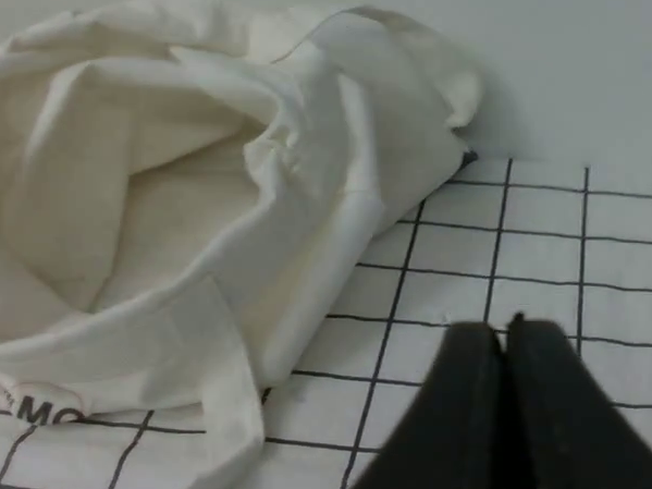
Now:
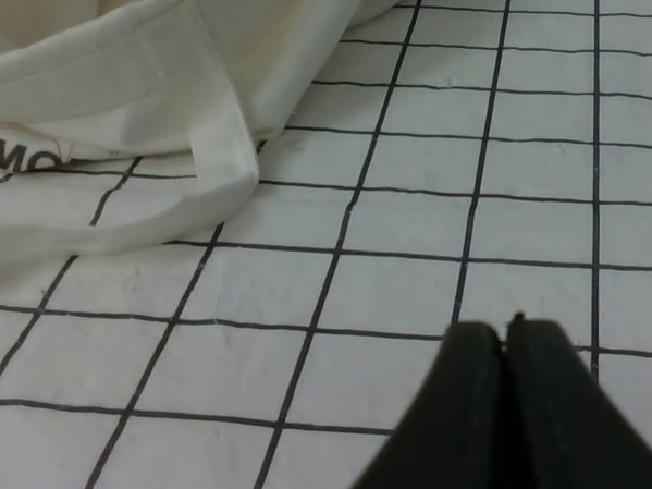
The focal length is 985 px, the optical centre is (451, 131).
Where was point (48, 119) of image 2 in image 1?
[74, 381]
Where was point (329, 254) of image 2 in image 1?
out of view
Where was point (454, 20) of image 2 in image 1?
[451, 240]
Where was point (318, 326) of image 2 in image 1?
out of view
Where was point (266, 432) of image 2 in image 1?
out of view
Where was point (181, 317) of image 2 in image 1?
out of view
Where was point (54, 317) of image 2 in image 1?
out of view
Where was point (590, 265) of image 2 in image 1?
out of view
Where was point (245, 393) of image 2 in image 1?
out of view
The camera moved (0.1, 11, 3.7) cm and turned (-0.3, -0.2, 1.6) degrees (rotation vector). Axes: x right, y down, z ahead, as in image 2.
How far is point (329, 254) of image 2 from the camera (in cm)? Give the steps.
Same point in image 1: out of view, so can't triangulate
Depth by eye ≈ 34.0 cm
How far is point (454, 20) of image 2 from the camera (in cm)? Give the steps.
Same point in image 1: (451, 240)
Lens distortion: small
Corrected for the turn = (451, 240) rotated by (0.3, 0.2, -1.6) degrees = (457, 235)
Disparity in y = 235 - 20 = 215 px
Pixels from centre = 235 - 131 = 104 px
Depth = (focal length · move down - pixels from centre · move ahead) / disparity = (985 · 11 - 104 · 3.7) / 215 = (10835 - 384.8) / 215 = 10450.2 / 215 = 48.6 cm
